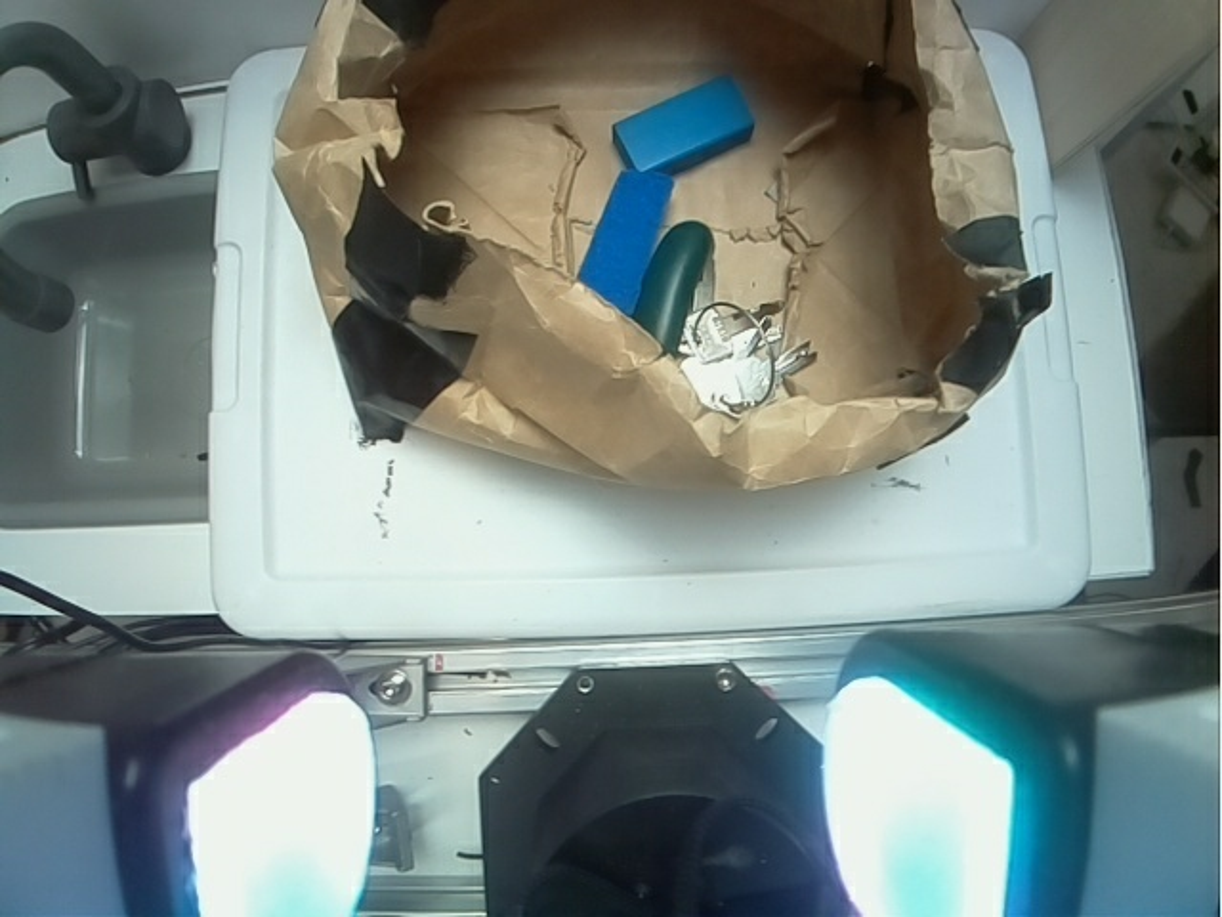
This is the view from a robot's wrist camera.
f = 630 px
true width of the lighter block located at column 686, row 125 ... 35 mm.
Euclidean distance the metal rail located at column 766, row 658 to the darker block located at column 627, row 237 ... 200 mm.
the lighter block located at column 686, row 125 longest dimension ... 66 mm.
